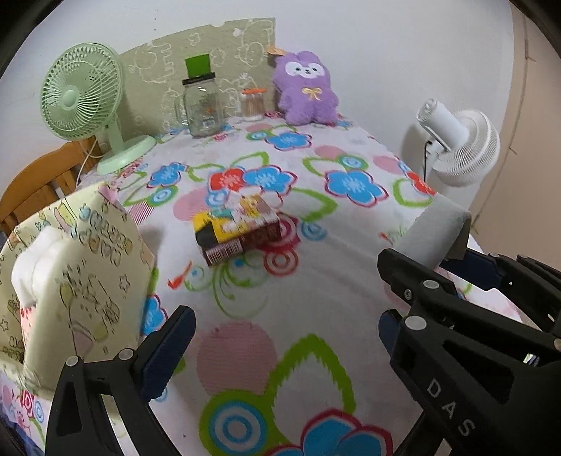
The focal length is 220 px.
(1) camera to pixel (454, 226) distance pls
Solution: The depth is 0.092 m.
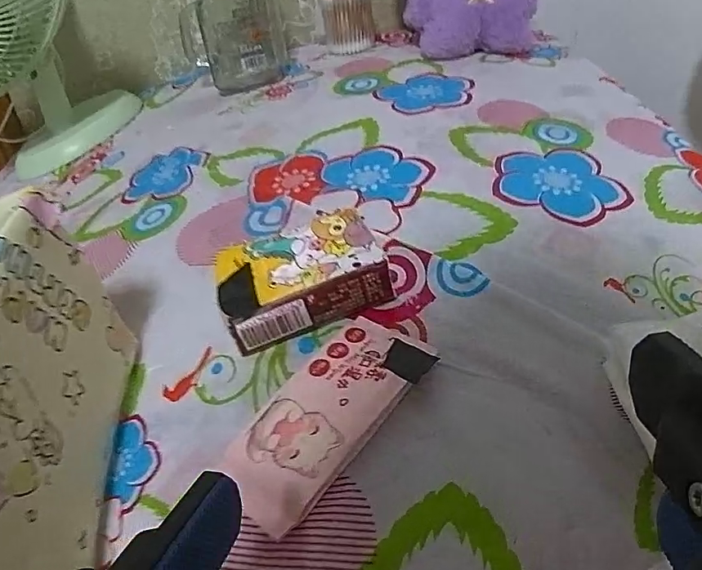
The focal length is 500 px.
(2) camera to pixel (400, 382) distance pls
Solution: The depth is 0.180 m.
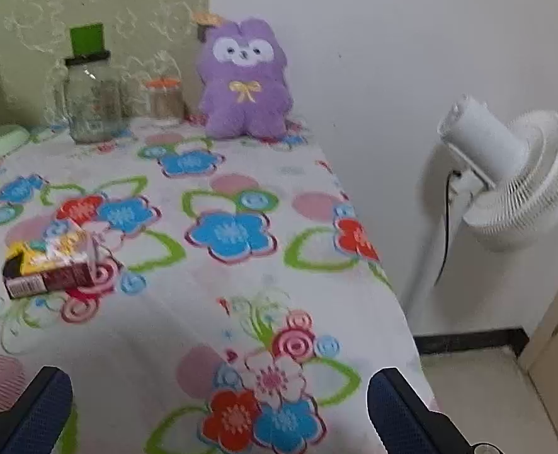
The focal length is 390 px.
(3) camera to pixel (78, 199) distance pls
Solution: The depth is 0.386 m.
